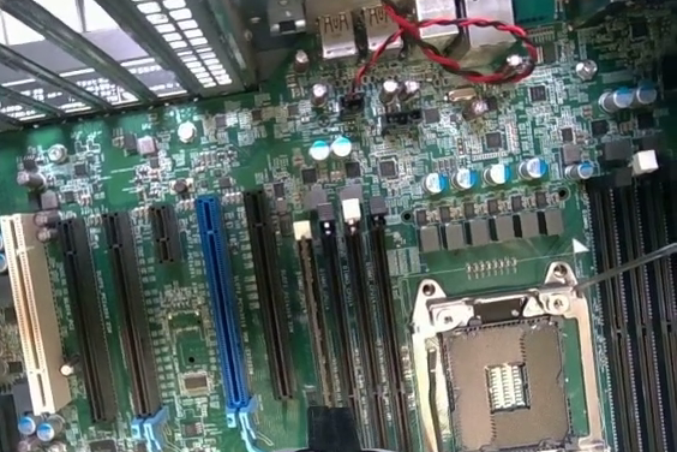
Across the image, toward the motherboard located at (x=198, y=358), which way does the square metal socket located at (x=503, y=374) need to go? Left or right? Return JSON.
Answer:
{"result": "left"}
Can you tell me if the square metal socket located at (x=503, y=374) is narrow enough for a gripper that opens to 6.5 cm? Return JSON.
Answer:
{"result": true}
